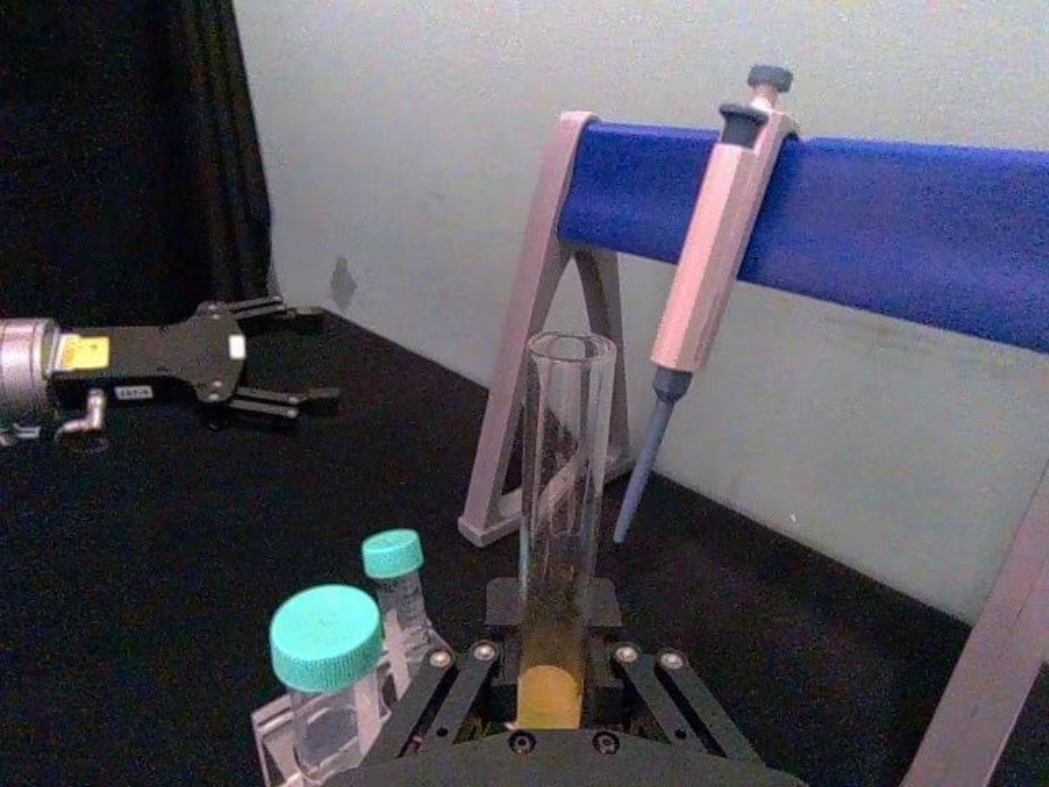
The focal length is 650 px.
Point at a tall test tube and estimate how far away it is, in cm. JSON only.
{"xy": [551, 671], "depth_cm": 13.9}
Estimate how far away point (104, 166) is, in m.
0.84
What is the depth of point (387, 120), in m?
0.68
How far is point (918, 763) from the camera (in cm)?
25.4
